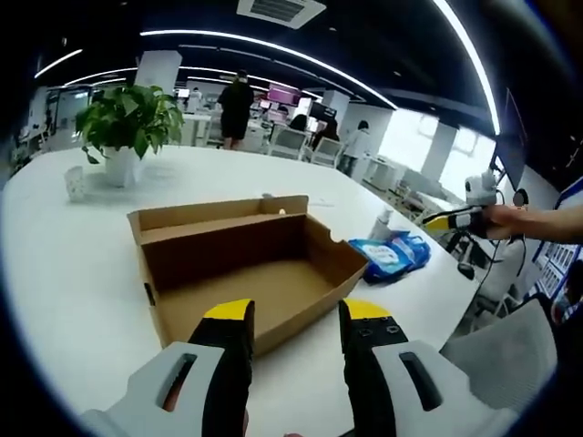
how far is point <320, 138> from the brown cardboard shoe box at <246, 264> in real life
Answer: I get 3.110 metres.
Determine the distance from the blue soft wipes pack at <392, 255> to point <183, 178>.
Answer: Roughly 0.658 metres in a straight line.
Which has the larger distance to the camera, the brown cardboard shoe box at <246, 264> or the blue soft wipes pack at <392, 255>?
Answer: The blue soft wipes pack, it's more distant.
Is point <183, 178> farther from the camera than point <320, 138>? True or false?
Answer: false
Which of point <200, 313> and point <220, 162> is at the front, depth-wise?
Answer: I'd say point <200, 313>.
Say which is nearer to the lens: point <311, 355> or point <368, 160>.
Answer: That would be point <311, 355>.
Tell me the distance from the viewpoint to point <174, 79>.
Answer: Point <174, 79> sits about 3.630 metres away.
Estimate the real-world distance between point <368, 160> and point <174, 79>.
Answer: About 5.888 metres.
